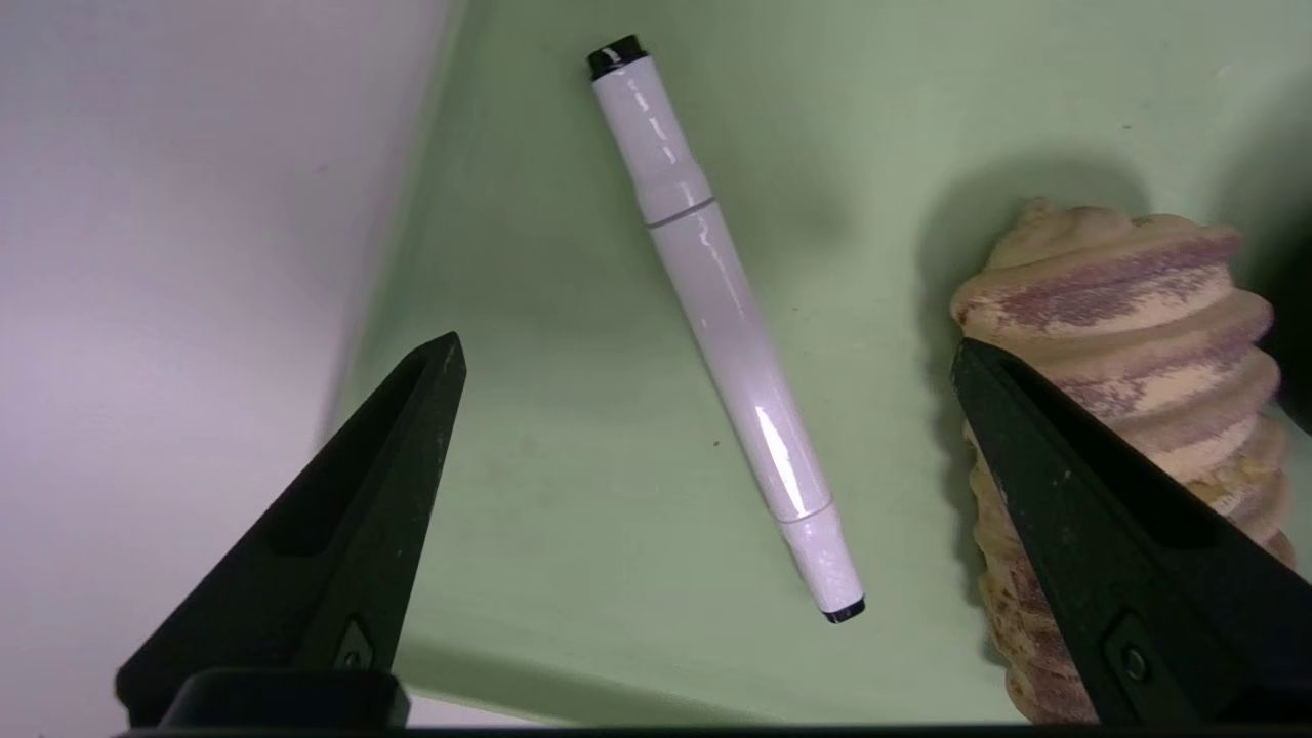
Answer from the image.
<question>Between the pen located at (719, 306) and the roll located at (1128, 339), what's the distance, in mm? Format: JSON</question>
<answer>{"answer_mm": 84}</answer>
